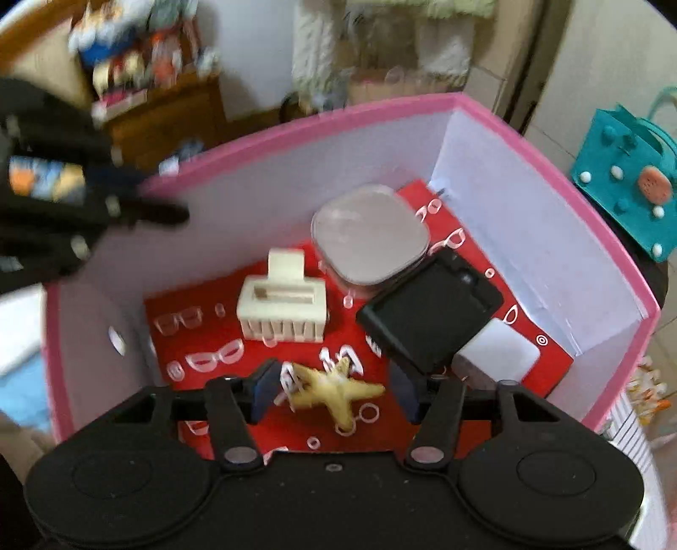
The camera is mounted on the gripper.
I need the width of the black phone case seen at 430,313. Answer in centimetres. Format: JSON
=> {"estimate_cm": 6.0}
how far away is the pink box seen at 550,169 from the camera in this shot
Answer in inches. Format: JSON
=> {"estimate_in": 6.1}
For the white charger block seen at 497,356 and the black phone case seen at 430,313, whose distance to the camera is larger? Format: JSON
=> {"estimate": "black phone case"}
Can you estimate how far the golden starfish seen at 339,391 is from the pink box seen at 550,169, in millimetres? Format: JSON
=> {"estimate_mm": 193}
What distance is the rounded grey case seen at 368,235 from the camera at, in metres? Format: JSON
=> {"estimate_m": 0.216}
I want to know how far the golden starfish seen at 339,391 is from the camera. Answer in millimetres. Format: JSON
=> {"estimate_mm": 178}
